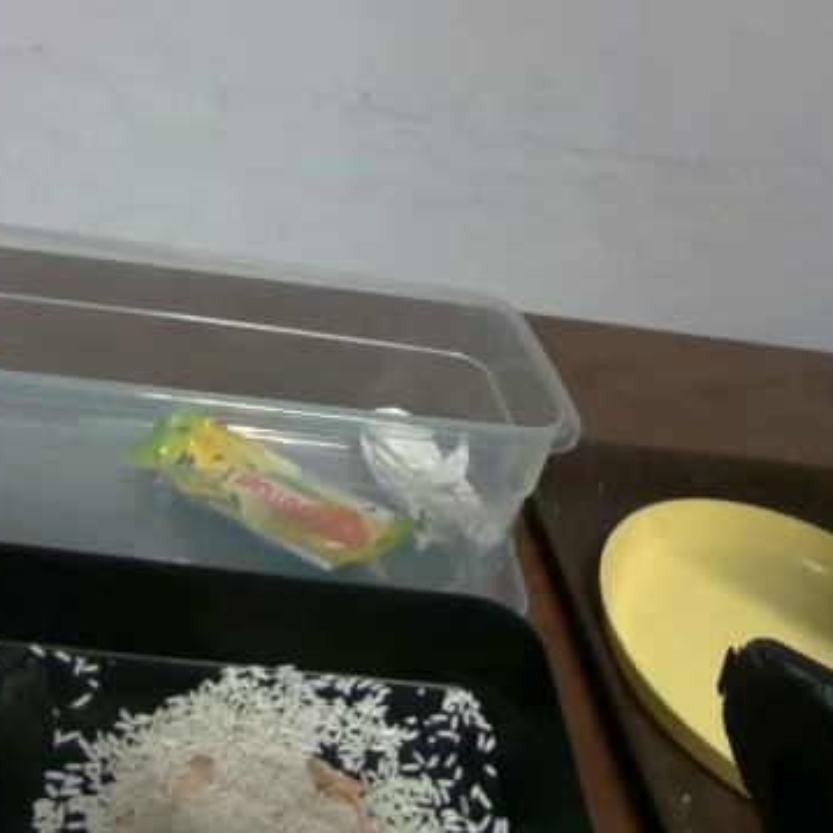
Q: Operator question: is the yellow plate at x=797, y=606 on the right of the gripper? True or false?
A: true
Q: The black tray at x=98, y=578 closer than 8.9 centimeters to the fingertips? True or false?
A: false
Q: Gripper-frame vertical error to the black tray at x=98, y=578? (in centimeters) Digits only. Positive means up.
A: -9.5
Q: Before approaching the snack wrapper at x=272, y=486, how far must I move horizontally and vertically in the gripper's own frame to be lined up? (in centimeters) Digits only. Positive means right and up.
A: [-3.9, -7.1]
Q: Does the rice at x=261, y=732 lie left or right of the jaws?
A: left
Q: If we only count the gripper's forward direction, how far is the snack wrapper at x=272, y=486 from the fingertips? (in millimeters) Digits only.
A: 165
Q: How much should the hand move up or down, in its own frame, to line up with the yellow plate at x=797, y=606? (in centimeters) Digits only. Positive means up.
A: -17.4
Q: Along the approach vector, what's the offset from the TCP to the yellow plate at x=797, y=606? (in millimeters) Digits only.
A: 221
